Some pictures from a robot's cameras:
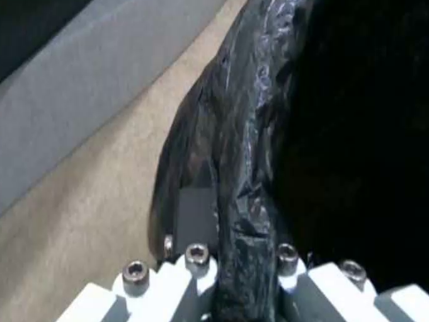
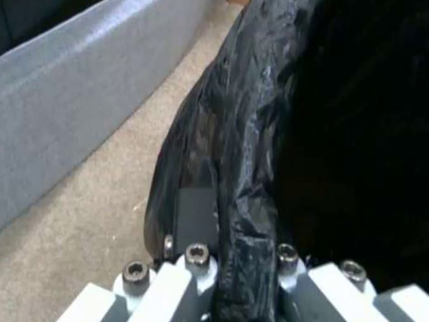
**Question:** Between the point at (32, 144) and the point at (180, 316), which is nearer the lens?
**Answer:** The point at (180, 316).

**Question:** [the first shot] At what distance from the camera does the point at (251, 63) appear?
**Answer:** 4.3 in from the camera.

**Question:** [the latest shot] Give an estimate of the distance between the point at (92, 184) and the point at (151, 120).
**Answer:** Around 6.6 in, point to point.

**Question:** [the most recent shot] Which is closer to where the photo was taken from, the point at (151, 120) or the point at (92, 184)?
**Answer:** The point at (92, 184), it seems.

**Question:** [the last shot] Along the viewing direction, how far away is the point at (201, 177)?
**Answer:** 4.7 in or so.

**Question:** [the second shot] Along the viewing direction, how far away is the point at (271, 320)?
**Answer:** Close to 3.4 in.

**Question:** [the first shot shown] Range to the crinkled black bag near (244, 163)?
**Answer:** Estimated at 3.9 in.

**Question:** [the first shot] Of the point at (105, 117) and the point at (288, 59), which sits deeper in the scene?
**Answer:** I think the point at (105, 117).

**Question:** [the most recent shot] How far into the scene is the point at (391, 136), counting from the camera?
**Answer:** It's 8.2 in away.

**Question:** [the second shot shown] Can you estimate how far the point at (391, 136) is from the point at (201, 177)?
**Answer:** It's about 5.9 in.

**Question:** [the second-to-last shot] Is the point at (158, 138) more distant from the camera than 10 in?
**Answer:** yes

